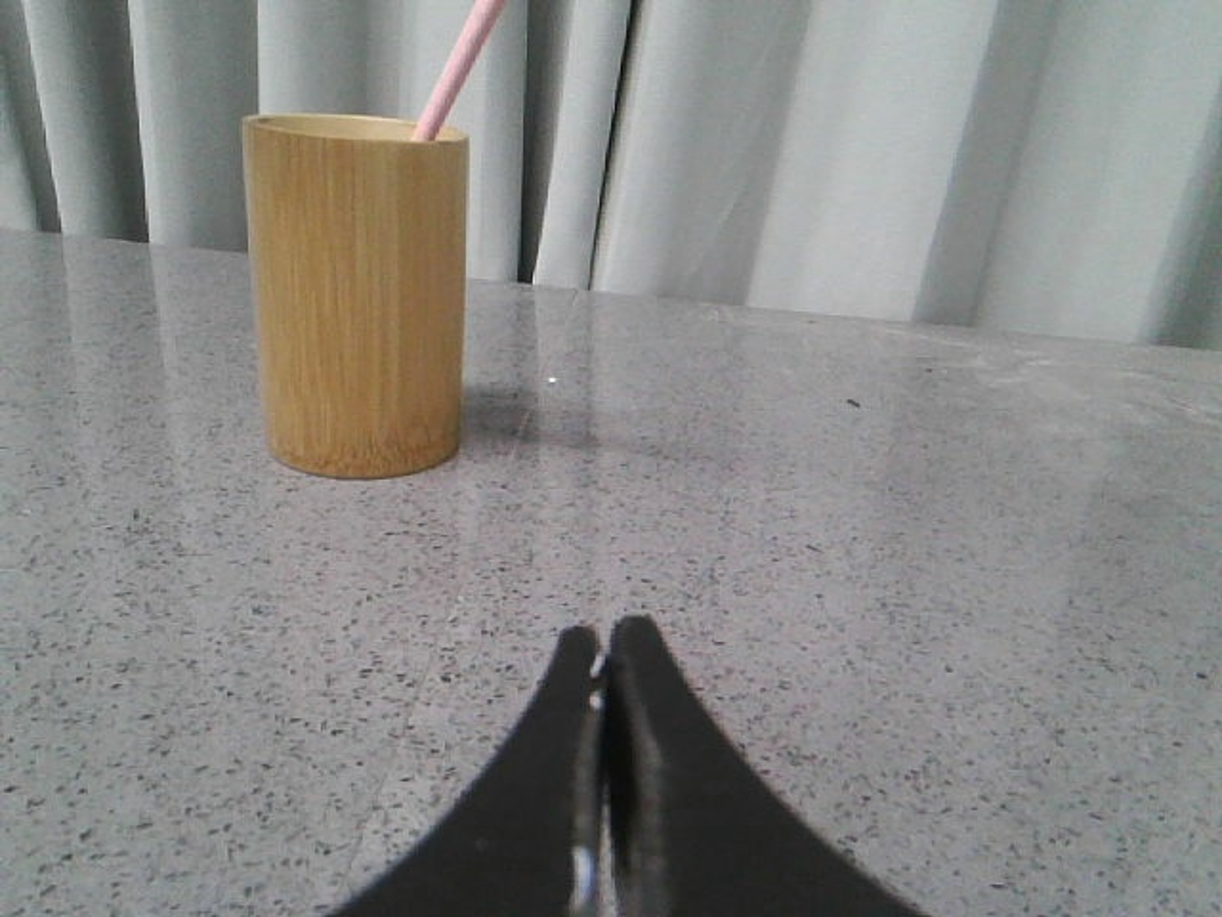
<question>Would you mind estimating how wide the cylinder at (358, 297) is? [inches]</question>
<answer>Looks like 3.0 inches.</answer>
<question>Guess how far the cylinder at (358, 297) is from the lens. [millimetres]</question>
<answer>The depth is 334 millimetres.</answer>
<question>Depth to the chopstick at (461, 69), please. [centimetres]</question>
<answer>Roughly 31.6 centimetres.</answer>
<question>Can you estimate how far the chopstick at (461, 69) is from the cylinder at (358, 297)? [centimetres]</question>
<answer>~8.5 centimetres</answer>
